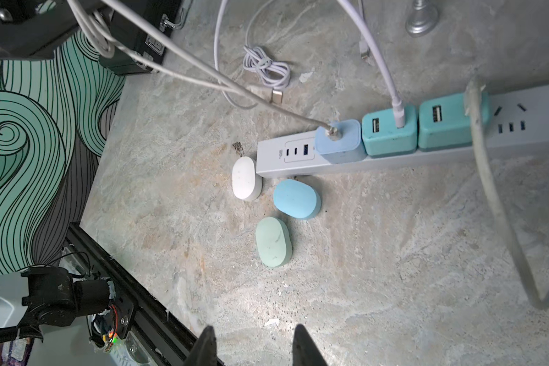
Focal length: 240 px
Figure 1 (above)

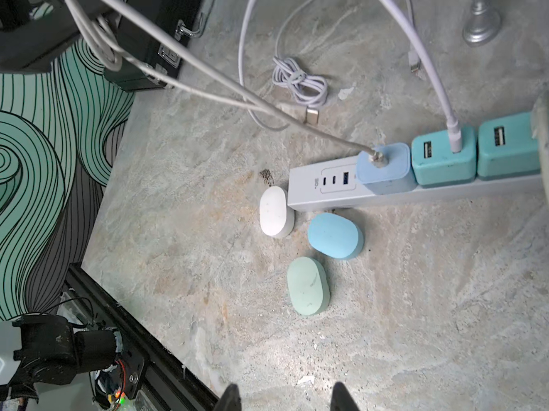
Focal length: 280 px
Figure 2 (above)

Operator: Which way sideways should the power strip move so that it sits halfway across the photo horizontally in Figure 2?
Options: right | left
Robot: left
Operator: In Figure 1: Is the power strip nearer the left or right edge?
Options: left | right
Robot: right
